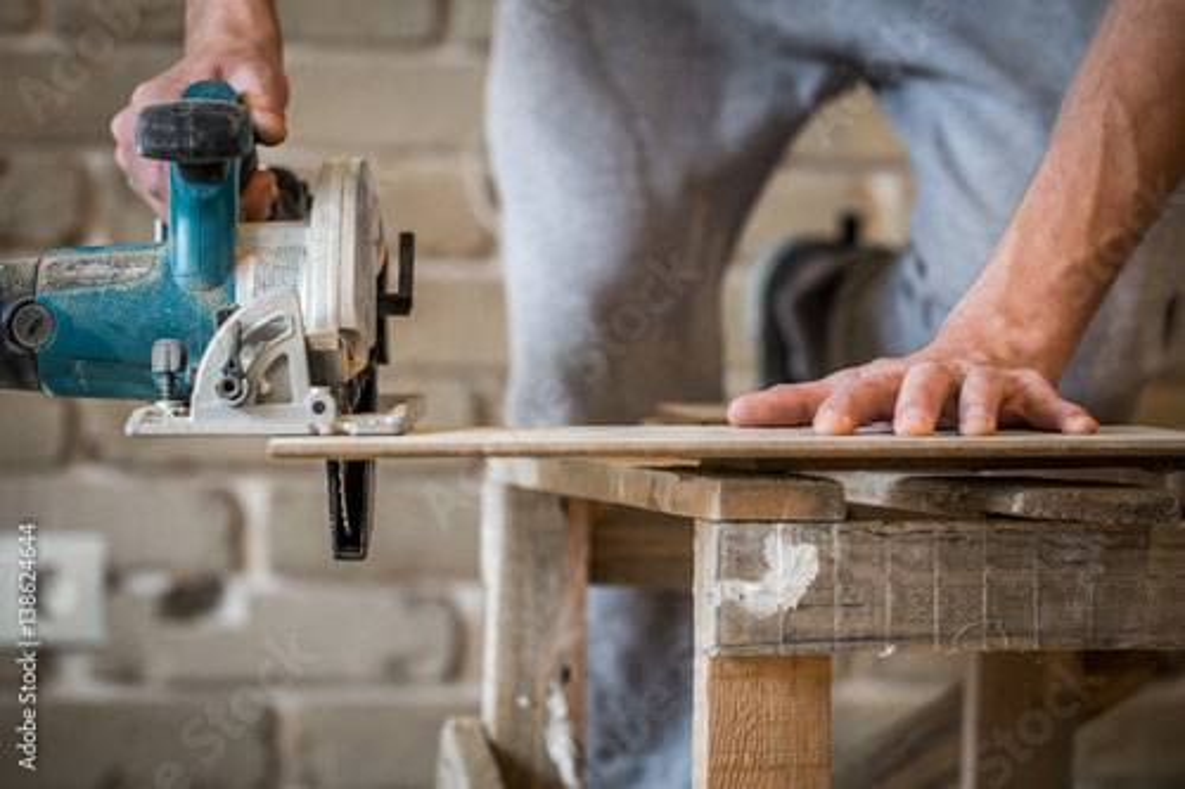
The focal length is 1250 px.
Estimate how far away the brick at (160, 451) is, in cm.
208.6
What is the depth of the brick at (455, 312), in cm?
213.3
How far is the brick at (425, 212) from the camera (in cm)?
211.5
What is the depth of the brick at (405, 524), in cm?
212.5
